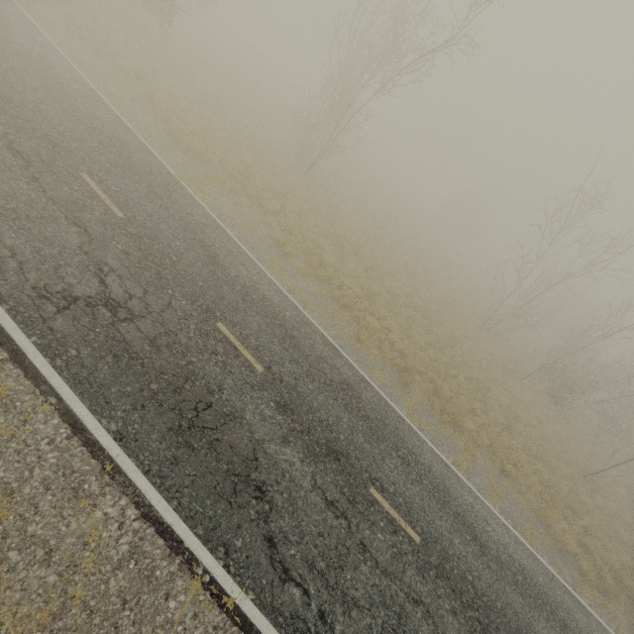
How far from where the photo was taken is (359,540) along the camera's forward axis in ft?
23.1

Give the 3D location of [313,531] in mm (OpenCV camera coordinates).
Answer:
(-72, 4440, 6562)

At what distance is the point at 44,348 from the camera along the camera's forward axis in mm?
5785

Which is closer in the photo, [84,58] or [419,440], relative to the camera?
[419,440]

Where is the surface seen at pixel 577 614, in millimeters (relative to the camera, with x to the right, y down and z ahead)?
(8197, 9383, 9992)

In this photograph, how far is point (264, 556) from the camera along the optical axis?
5.78 metres

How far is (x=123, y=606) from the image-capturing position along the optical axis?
450cm

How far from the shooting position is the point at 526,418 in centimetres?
1788

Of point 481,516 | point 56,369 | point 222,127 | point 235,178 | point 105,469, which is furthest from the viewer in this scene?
point 222,127

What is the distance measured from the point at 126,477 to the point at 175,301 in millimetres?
4204

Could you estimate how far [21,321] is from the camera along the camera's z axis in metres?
5.84

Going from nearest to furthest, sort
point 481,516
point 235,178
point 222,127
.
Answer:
point 481,516 → point 235,178 → point 222,127

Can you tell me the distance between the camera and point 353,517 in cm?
729

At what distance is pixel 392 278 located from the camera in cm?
1894

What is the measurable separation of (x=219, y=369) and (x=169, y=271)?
3149 mm

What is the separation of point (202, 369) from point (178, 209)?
630cm

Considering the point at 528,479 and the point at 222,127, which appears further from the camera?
the point at 222,127

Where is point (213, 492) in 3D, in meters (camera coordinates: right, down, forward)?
(-1.94, 3.29, 5.93)

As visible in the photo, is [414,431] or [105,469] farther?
[414,431]

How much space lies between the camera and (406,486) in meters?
8.94

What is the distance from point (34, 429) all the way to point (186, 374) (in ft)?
8.56

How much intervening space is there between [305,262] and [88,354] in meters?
9.76
